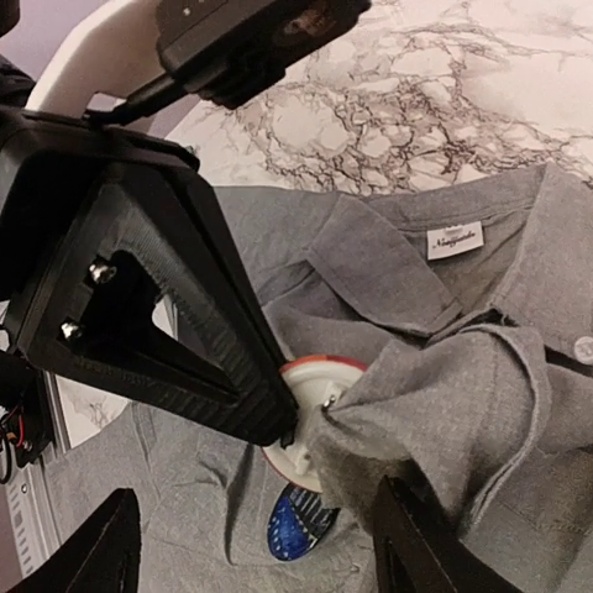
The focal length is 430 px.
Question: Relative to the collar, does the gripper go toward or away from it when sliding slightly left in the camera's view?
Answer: Away from

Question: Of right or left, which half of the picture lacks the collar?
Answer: Left

